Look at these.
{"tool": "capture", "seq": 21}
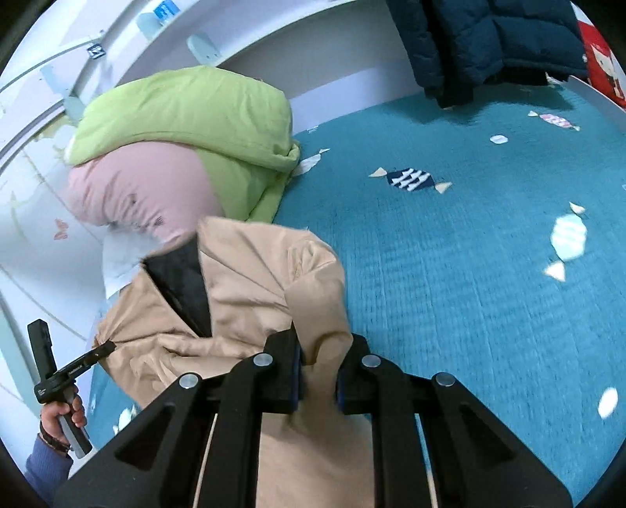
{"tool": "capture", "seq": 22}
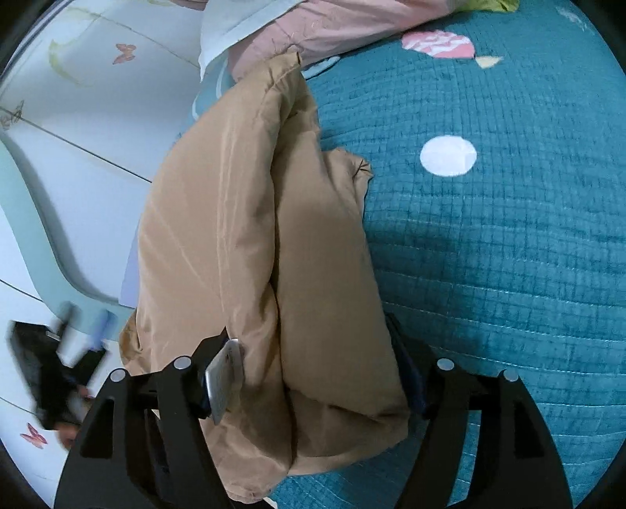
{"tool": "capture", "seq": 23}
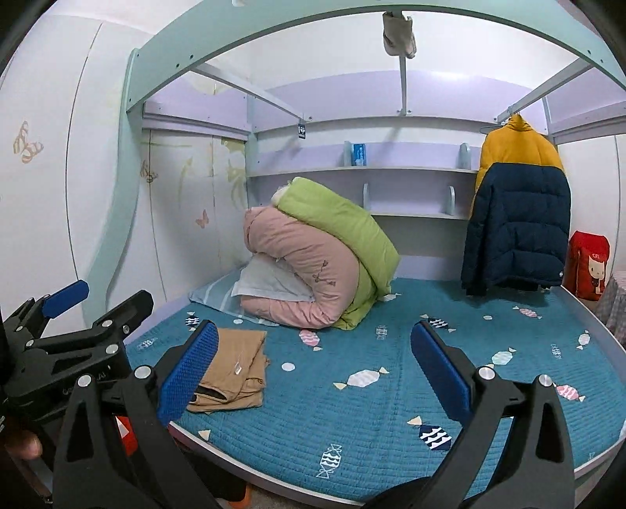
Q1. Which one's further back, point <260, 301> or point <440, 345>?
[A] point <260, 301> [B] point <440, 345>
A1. A

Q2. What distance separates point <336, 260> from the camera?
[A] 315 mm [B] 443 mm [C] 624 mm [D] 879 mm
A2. D

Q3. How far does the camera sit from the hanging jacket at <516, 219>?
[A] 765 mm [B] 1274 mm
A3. A

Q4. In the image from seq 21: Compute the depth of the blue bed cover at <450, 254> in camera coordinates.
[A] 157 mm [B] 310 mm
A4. B

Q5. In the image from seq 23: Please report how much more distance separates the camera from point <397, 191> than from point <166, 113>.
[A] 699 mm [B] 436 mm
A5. B

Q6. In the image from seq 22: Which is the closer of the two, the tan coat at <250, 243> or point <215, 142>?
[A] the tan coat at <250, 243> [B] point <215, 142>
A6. A

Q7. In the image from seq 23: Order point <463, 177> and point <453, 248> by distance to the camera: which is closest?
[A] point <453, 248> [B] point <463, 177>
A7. B

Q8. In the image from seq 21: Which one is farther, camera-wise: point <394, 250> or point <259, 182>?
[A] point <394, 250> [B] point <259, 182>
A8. B

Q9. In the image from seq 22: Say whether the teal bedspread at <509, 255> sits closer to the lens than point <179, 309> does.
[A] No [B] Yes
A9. B

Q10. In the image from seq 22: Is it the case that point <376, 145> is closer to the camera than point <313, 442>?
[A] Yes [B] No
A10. B

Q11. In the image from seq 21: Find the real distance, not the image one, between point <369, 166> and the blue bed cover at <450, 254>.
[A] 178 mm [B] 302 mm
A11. B

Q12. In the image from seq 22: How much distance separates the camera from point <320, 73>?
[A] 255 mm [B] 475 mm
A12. A

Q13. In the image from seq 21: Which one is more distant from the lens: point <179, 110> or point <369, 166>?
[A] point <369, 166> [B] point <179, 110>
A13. A

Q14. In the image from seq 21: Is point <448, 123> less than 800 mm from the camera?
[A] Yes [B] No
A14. A

